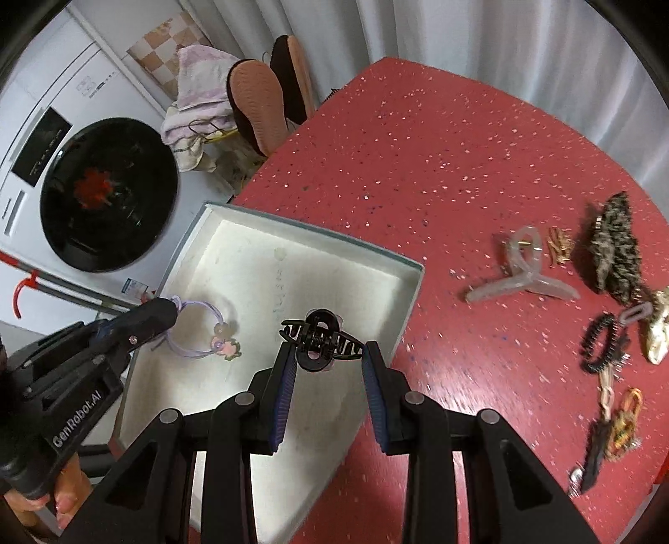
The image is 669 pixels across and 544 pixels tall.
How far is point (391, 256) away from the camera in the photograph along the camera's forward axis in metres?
0.169

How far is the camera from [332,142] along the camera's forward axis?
0.839 feet

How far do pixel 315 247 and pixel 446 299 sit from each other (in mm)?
113

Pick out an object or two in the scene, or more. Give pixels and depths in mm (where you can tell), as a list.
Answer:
- red speckled bench (418, 159): 224 mm
- black coil tie (602, 343)
- little pink charm (225, 347): 204 mm
- cream scrunchie (659, 331)
- leopard scrunchie (615, 251)
- white tray (408, 289)

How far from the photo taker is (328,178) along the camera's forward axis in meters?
0.240

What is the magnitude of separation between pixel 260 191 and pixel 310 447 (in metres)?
0.246

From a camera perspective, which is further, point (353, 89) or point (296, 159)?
point (353, 89)

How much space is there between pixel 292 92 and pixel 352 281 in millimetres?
495

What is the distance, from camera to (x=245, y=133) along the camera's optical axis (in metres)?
0.462

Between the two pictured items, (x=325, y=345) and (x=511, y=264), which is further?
(x=511, y=264)

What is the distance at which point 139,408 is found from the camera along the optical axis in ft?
0.673

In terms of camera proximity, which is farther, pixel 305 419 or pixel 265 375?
pixel 305 419

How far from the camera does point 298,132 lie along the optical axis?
272 mm

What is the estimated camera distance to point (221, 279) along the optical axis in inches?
9.00

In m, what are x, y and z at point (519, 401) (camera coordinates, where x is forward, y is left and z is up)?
(0.143, -0.148, -0.089)

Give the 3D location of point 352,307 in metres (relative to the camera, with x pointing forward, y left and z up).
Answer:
(0.193, -0.018, -0.016)

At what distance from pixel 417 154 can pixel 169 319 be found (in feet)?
0.850

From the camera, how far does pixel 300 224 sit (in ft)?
0.620
